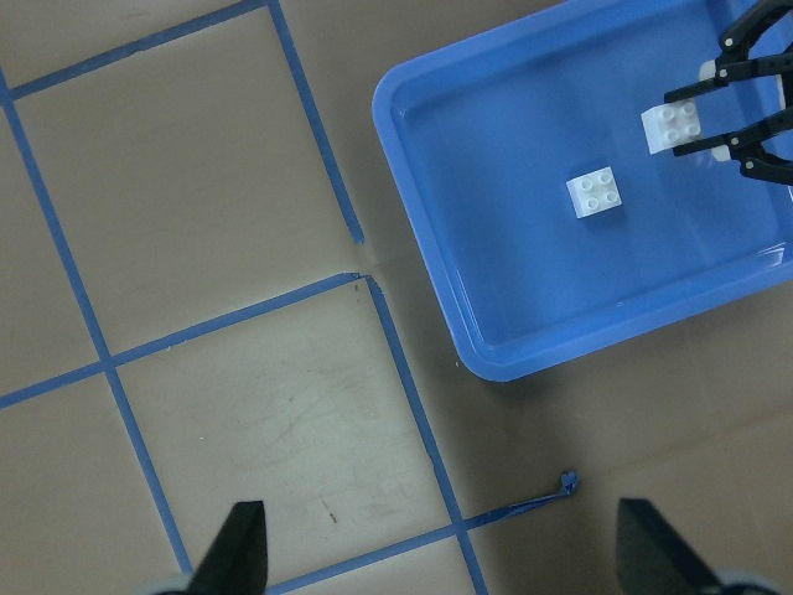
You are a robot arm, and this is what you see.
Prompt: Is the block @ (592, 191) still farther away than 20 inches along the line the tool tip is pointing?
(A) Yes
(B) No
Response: (B)

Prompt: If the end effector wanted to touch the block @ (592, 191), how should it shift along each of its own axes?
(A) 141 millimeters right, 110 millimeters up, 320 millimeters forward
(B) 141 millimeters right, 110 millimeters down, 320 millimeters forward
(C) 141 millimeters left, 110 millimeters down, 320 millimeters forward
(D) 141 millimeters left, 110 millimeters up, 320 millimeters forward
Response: (A)

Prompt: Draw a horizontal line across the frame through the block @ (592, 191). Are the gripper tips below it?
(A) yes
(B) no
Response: (A)

